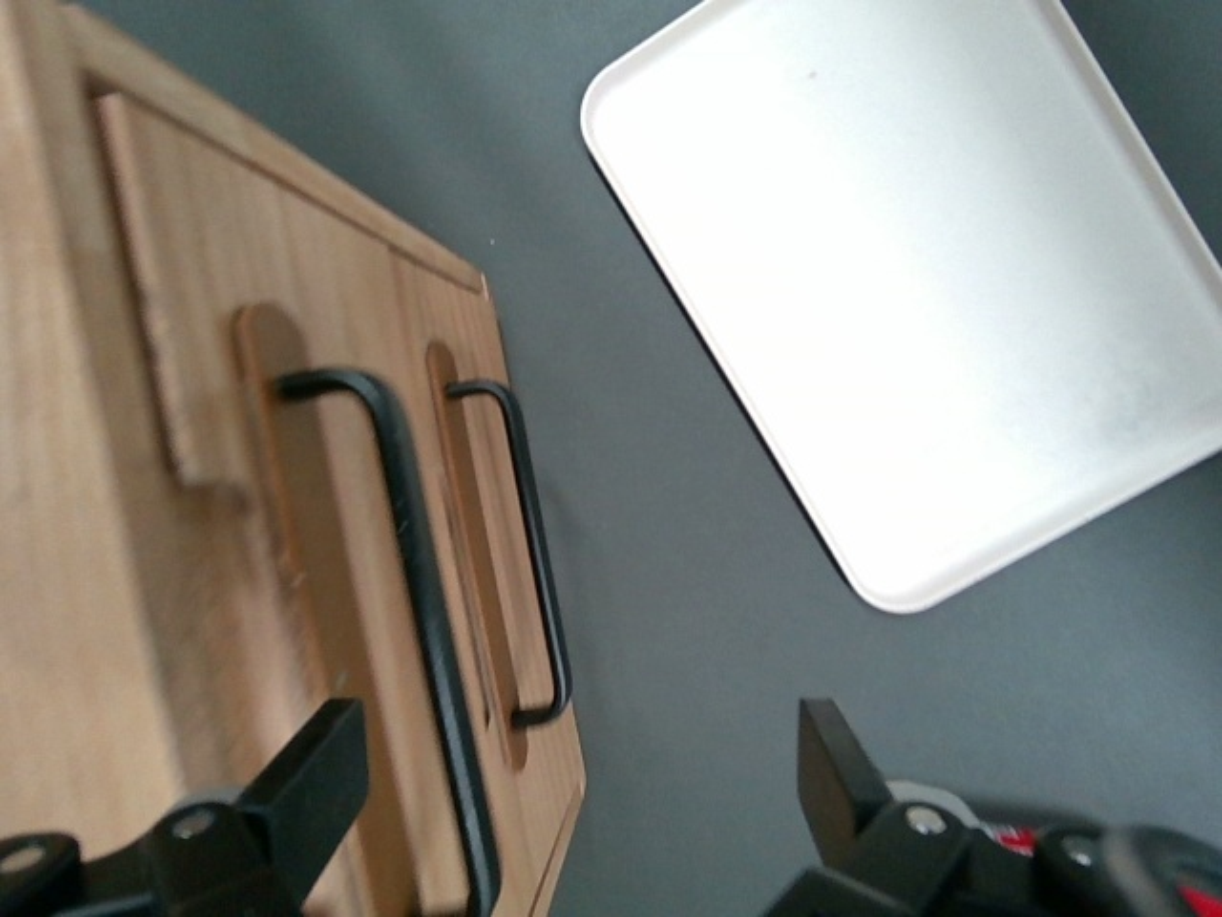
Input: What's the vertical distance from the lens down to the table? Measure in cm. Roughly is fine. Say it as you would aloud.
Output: Forty-seven centimetres.
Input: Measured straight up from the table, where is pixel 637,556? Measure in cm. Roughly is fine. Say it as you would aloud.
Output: Zero centimetres.
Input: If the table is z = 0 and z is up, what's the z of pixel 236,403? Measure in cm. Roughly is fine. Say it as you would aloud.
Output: Thirty centimetres.
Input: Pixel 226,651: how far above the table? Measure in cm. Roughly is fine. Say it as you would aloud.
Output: Thirty-two centimetres.
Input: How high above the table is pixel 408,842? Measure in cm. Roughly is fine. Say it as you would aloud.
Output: Twenty-seven centimetres.
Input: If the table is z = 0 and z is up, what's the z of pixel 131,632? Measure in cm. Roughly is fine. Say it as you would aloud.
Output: Thirty-four centimetres.
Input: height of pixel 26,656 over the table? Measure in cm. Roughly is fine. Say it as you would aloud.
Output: Thirty-four centimetres.
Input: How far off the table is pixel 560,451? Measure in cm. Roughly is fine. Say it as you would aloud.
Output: Zero centimetres.
